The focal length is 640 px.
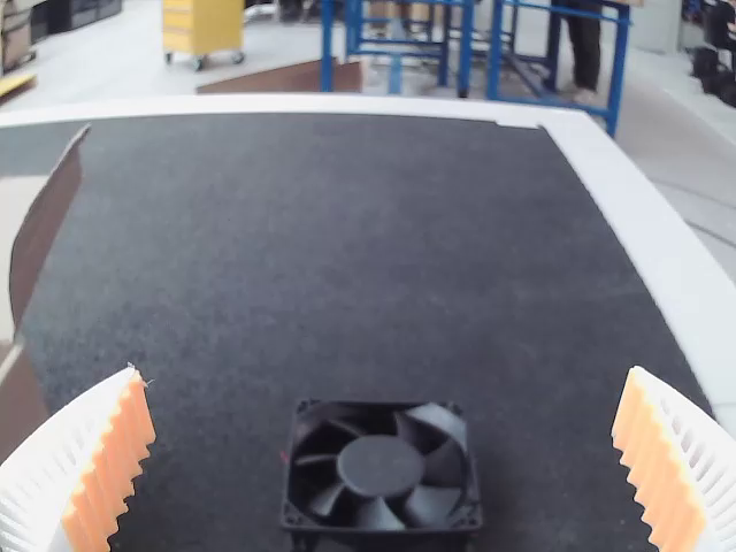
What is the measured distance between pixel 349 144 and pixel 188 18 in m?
3.063

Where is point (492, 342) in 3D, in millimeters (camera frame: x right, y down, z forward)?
(84, 38, 453)

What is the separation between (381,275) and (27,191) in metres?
0.300

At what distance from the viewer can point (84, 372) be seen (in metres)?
0.400

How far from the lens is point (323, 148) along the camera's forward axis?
0.808 m

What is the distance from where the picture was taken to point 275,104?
3.391 ft

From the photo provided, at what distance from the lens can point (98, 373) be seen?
399 mm

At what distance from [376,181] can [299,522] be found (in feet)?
1.648

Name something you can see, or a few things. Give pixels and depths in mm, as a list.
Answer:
- black square cooling fan [382,474]: 300 mm

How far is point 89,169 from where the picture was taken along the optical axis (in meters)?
0.748

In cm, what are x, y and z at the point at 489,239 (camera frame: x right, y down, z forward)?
(10.7, -4.8, 59.6)

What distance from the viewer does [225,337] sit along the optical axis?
0.445 meters

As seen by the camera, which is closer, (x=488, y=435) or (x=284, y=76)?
(x=488, y=435)

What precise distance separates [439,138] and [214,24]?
310.2 centimetres

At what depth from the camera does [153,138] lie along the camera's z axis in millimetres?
855

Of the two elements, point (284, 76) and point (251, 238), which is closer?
point (251, 238)

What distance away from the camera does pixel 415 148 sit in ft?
2.694

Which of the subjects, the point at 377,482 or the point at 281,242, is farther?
the point at 281,242
